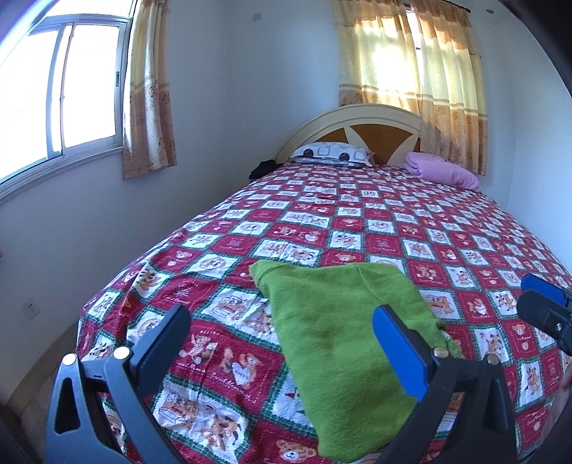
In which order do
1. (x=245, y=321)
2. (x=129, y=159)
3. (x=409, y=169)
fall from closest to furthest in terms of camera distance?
(x=245, y=321), (x=129, y=159), (x=409, y=169)

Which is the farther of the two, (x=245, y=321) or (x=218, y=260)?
(x=218, y=260)

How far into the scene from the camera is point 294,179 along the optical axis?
41.36 inches

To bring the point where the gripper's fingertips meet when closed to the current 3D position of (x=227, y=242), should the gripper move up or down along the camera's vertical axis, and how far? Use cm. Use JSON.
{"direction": "up", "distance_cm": 3.9}

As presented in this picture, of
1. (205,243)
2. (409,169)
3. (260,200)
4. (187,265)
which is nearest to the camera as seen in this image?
(187,265)

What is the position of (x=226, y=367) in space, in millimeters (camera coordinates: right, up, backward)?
(-61, -142, -220)

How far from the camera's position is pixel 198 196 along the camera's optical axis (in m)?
1.620

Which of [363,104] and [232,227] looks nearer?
[232,227]

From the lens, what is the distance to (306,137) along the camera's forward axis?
5.649 ft

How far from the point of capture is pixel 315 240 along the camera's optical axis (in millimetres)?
488

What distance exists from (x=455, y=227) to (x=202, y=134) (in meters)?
1.748

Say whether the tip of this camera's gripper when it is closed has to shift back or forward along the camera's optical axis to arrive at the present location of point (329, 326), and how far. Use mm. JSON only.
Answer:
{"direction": "forward", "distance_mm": 96}

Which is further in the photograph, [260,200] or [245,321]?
[260,200]

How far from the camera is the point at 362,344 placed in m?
0.200

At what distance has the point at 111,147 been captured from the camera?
0.864m

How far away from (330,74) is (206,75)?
106.0 centimetres

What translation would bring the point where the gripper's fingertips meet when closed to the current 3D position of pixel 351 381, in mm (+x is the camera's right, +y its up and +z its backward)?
(64, -86, -27)

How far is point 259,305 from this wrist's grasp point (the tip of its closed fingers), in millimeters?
192

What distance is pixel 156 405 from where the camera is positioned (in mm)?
167

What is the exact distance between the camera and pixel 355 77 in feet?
4.413

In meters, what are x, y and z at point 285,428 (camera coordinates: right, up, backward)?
(0.006, -0.182, -0.158)

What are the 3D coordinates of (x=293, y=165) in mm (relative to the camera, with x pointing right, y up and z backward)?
(106, 596, -1572)

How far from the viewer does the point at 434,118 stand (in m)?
1.244

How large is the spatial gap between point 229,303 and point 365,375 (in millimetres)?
220

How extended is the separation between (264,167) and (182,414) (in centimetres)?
179.7

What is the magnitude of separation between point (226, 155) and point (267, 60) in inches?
40.79

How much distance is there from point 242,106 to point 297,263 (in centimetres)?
195.9
